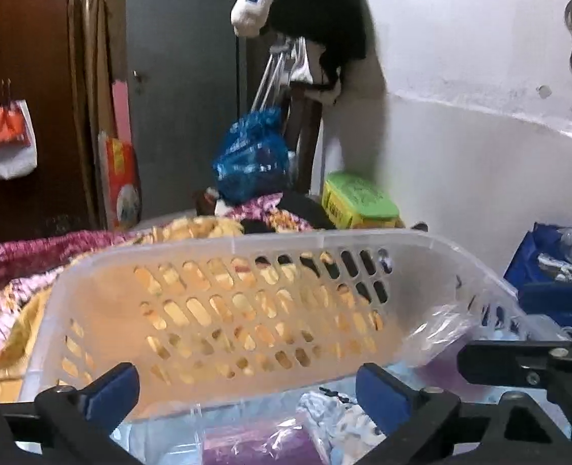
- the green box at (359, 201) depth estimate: 4 ft
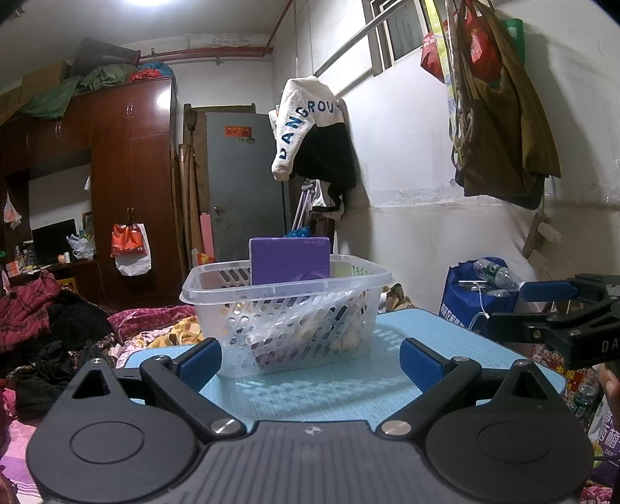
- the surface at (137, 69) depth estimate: 6 ft
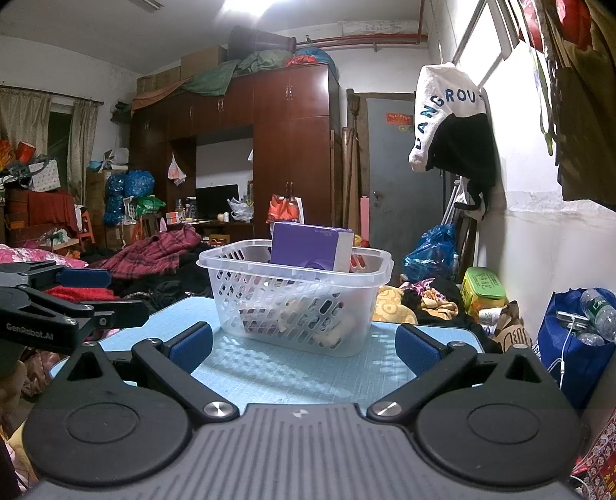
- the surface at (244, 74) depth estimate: 8 ft
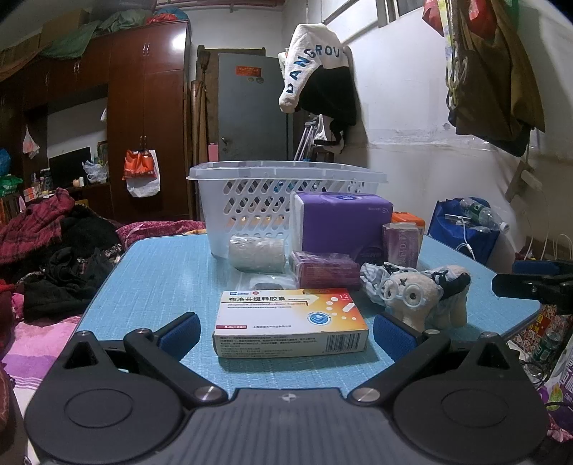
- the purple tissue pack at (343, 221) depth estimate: 1 ft
